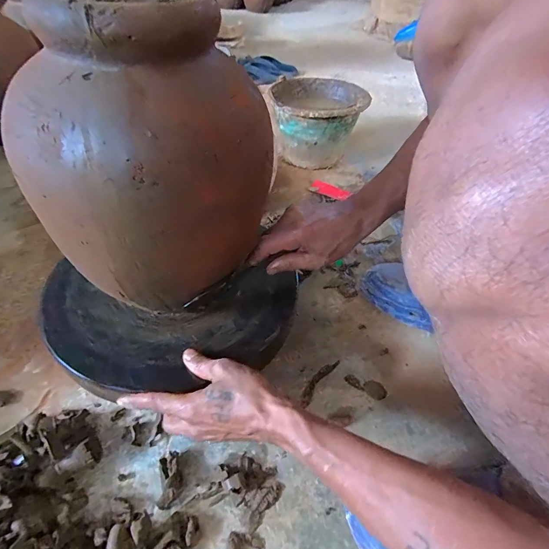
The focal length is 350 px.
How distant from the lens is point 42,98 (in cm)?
25.5

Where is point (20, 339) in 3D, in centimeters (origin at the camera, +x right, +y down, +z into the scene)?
(-37.3, 9.5, 50.9)

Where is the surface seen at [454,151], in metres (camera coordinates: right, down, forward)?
(0.056, -0.039, 0.108)

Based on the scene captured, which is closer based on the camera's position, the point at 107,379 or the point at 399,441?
the point at 107,379

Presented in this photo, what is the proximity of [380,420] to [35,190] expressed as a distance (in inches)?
17.95

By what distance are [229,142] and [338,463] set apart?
278 mm

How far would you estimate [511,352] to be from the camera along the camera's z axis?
11.1 centimetres

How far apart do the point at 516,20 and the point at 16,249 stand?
767 mm

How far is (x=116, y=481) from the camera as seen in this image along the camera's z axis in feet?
1.30

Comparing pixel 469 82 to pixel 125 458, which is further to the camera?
pixel 125 458

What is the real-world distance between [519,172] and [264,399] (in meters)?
0.29

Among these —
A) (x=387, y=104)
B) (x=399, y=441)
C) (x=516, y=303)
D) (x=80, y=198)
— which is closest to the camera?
(x=516, y=303)

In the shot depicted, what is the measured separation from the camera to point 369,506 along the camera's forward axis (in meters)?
0.27

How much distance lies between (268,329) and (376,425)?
0.623 feet

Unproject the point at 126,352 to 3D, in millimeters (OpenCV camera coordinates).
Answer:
(-174, 92, 407)

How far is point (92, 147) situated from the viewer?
9.79 inches

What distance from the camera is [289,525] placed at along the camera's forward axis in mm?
371

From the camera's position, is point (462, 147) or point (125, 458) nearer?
point (462, 147)

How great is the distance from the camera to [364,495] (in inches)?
10.61

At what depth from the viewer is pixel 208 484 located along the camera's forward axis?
0.40 m

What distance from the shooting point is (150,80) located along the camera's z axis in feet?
0.82

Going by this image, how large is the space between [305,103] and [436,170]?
0.90 meters

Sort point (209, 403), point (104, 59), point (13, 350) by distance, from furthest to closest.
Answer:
point (13, 350) > point (209, 403) > point (104, 59)
